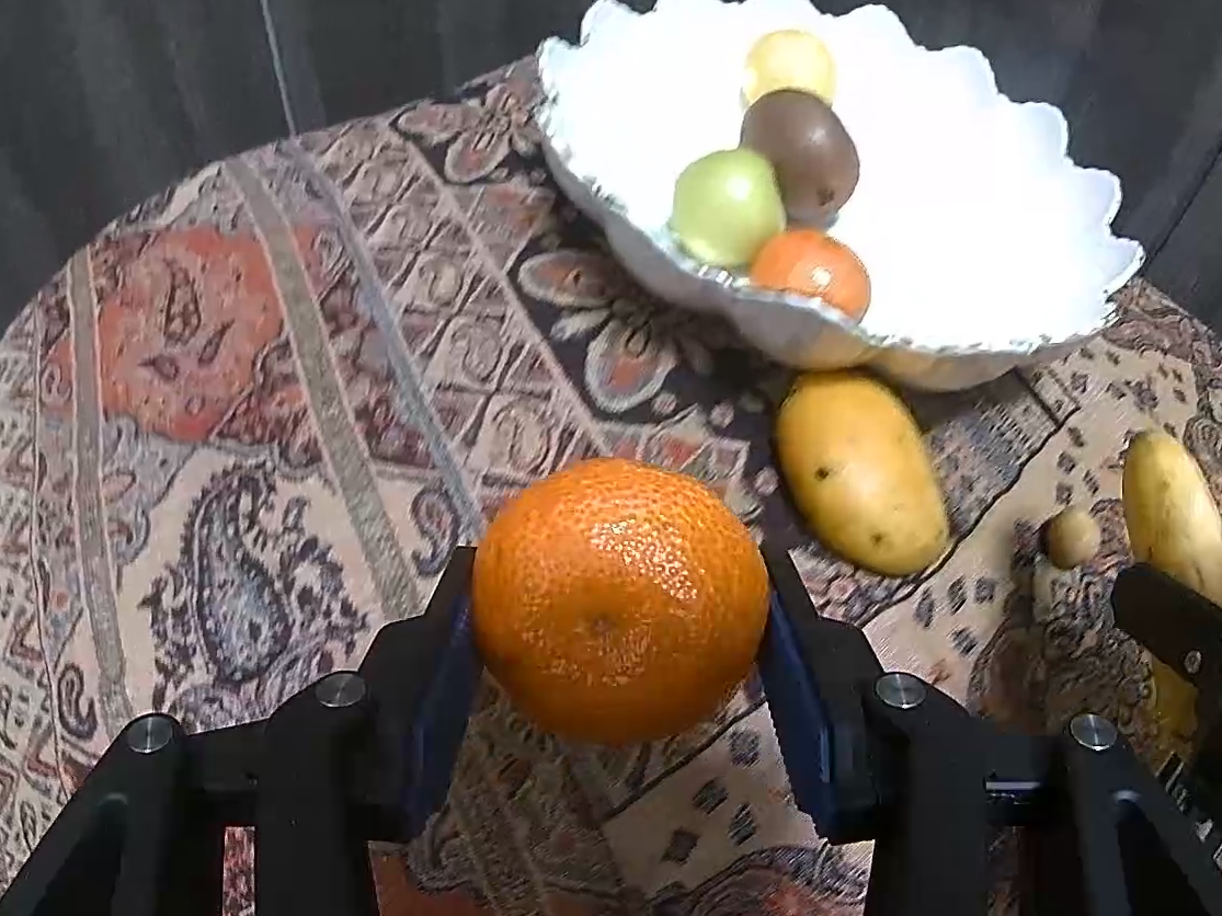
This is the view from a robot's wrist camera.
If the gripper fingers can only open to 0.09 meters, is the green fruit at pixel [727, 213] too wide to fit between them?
No
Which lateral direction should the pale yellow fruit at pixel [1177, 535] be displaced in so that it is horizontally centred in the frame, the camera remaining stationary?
Left
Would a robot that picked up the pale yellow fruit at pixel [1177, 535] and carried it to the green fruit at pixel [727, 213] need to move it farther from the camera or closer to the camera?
Farther
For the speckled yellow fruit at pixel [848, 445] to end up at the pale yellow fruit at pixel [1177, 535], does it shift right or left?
Right
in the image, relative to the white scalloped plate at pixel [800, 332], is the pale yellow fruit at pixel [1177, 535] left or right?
Right
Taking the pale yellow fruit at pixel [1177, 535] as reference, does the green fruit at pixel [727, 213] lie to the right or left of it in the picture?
Left
